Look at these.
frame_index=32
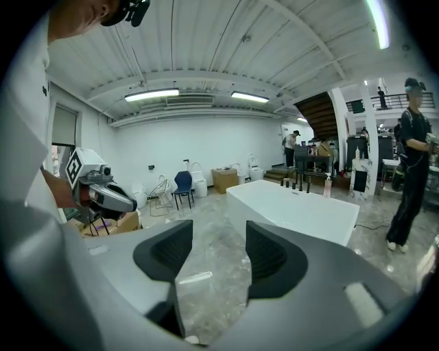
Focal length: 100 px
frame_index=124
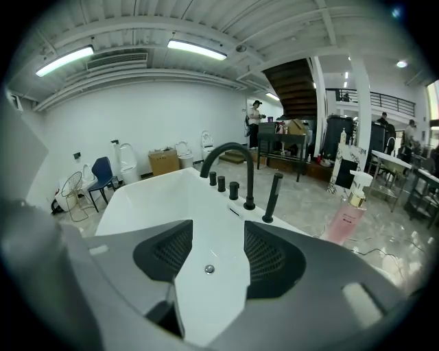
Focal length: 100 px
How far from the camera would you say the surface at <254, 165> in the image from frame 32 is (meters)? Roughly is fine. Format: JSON {"value_m": 4.0}
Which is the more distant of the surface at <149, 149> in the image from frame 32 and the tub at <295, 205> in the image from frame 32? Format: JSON {"value": "surface at <149, 149> in the image from frame 32"}
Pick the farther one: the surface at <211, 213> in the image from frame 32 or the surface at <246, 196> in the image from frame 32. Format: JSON {"value": "surface at <211, 213> in the image from frame 32"}
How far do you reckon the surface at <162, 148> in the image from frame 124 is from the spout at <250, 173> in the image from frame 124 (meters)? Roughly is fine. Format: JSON {"value_m": 2.7}
